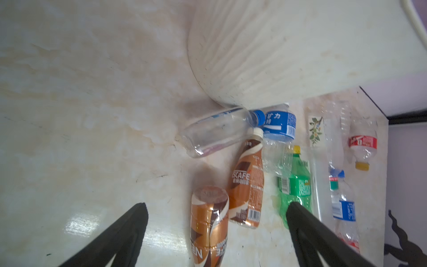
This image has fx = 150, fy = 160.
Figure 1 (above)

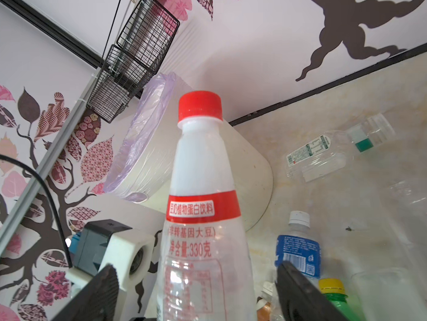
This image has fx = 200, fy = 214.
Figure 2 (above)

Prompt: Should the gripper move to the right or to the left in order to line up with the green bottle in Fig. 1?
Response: Right.

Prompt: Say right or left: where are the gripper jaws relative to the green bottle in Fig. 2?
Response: Left.

